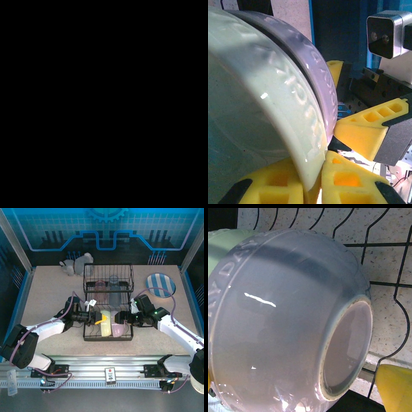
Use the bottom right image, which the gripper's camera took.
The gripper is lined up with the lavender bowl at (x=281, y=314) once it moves 6mm to the left and 36mm up.
